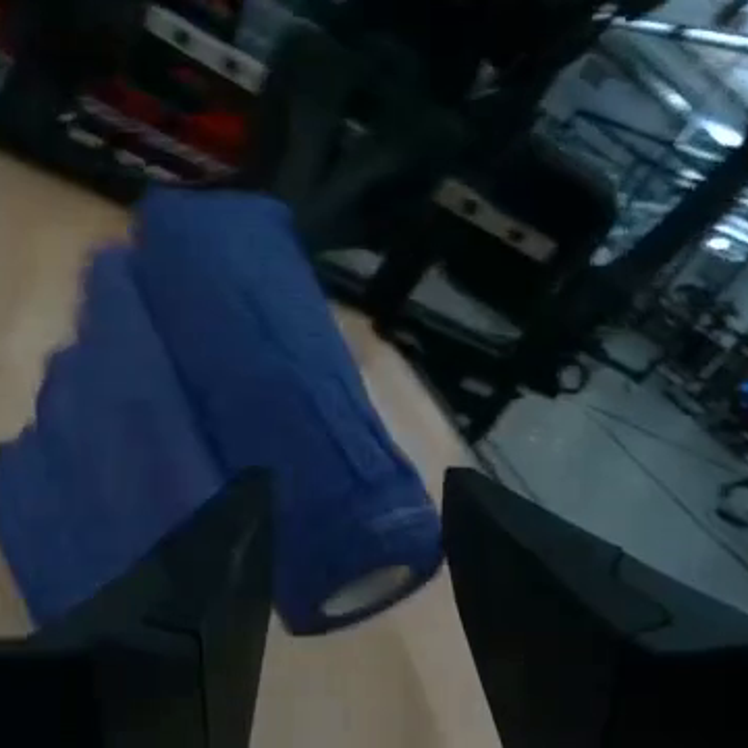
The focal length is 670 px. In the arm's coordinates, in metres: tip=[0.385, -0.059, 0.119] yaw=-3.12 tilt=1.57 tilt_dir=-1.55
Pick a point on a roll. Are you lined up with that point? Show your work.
Roll: at (231, 291)
Where the gripper would land if it went straight down: below the picture
Offset right in the picture ≈ -0.033 m
Offset up in the picture ≈ 0.061 m
Picture right, in the arm's axes = (cos(yaw), sin(yaw)) = (cos(-3.12), sin(-3.12)) = (-1.000, -0.022)
Picture up, in the arm's axes = (-sin(yaw), cos(yaw)) = (0.022, -1.000)
Move = offset right · picture right + offset up · picture up = -0.033 · (-1.000, -0.022) + 0.061 · (0.022, -1.000) = (0.034, -0.060) m
Target = tip + move = (0.385, -0.059) + (0.034, -0.060) = (0.419, -0.119) m
Distance to move = √(0.034² + (-0.060)²) = 0.069 m
Lined up (within 0.02 m)? 0.069 ≥ 0.02, so no
